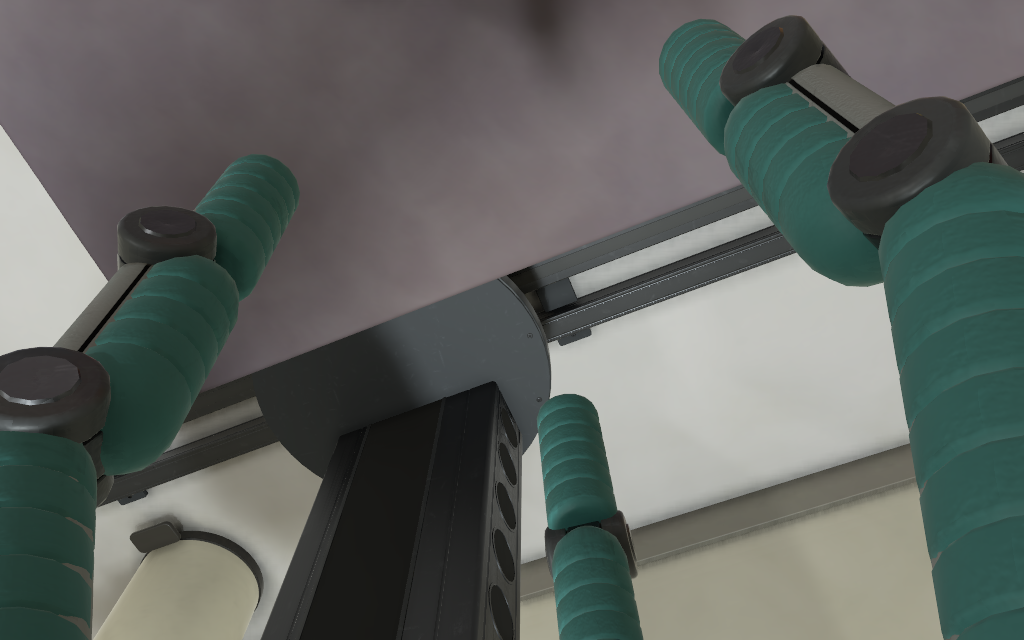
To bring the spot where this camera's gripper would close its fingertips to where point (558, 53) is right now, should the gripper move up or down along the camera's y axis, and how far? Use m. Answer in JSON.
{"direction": "up", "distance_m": 0.143}

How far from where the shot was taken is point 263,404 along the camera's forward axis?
1.15m

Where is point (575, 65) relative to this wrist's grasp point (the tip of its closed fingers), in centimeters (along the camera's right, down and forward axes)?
(3.8, -13.7, 29.3)

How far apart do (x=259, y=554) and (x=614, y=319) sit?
0.88m

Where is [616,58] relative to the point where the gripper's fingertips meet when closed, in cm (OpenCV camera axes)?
(6.2, -14.0, 29.1)

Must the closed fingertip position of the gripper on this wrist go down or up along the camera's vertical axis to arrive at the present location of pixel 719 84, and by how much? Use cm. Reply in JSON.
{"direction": "up", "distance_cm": 2.3}

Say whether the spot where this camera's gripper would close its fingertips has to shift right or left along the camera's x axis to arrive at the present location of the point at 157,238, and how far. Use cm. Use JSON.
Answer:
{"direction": "left", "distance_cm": 5.5}

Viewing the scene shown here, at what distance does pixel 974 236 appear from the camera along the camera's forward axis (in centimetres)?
6.7

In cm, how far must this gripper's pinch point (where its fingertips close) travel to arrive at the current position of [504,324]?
92.0

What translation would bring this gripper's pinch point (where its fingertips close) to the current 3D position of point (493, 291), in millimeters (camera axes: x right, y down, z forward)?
(-25, -25, 899)

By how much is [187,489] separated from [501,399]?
0.78 m

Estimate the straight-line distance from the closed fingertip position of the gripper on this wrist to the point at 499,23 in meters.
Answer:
0.33

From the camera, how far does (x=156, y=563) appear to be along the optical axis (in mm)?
1497

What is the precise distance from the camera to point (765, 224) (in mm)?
1277

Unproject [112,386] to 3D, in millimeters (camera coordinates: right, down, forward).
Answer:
(-49, 8, 96)

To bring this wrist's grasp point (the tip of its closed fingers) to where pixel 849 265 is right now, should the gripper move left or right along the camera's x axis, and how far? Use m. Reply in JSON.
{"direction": "right", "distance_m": 0.037}

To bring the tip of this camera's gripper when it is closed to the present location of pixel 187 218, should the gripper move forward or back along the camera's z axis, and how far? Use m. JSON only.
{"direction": "back", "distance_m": 0.038}

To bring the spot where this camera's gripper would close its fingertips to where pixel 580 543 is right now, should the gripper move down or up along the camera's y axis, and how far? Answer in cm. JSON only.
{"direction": "down", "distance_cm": 5.9}

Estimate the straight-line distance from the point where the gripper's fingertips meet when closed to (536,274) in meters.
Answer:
1.13

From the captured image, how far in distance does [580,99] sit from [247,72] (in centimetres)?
19.9
